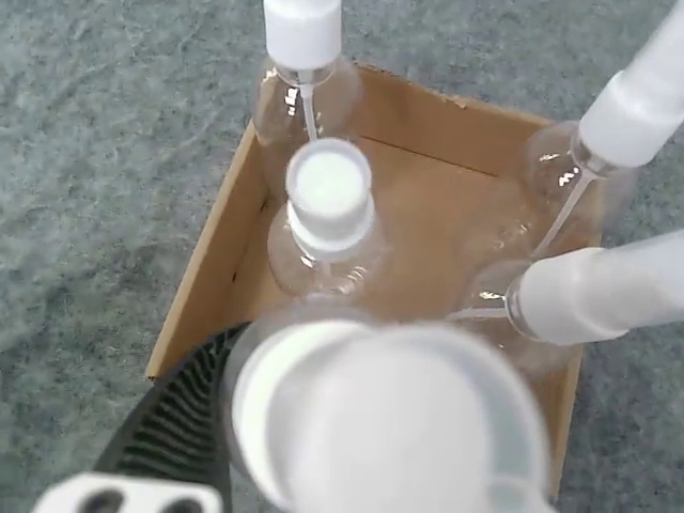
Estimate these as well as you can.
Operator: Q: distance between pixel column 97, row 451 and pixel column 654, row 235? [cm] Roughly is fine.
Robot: 29
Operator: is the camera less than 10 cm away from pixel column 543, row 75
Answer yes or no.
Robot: no
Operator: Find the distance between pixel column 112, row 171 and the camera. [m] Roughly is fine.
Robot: 0.26
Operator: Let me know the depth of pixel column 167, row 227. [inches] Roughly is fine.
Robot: 10
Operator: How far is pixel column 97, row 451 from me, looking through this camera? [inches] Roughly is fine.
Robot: 8
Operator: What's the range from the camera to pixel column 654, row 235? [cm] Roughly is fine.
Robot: 25
